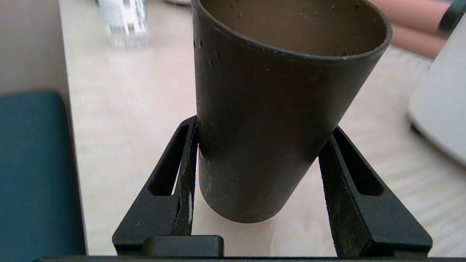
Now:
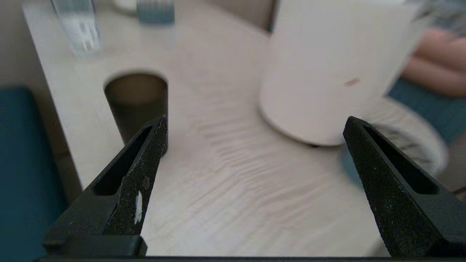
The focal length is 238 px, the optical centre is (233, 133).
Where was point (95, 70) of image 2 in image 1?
[137, 62]
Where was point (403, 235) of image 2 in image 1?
on the gripper
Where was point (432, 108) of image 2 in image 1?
out of view
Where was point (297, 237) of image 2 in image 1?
out of view
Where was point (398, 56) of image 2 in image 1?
out of view
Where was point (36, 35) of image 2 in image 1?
[66, 21]
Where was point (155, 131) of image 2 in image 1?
on the gripper
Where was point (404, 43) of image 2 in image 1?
out of view
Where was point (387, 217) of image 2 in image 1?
on the gripper
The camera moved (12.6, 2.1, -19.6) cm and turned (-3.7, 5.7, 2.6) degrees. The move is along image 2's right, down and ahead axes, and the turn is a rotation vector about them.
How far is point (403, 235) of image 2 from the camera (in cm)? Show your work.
Match in image 1: it moves with the camera, so can't triangulate
Estimated depth ≈ 7.6 cm
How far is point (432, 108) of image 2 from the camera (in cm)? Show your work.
Match in image 1: out of view, so can't triangulate
Estimated depth ≈ 109.1 cm
